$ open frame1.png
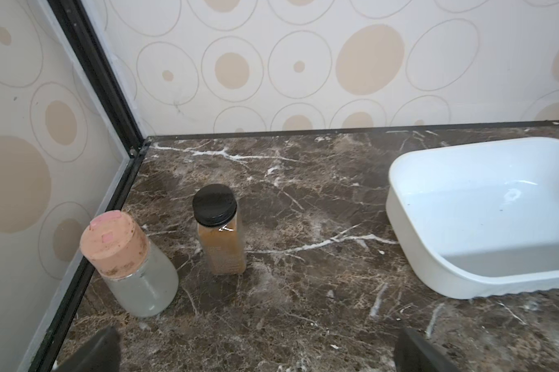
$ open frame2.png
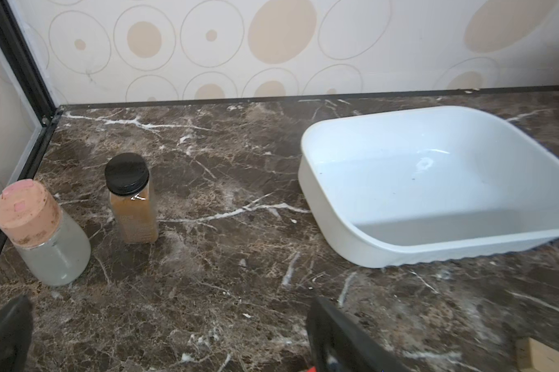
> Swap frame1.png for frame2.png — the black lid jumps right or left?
left
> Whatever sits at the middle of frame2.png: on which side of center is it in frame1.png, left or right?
right
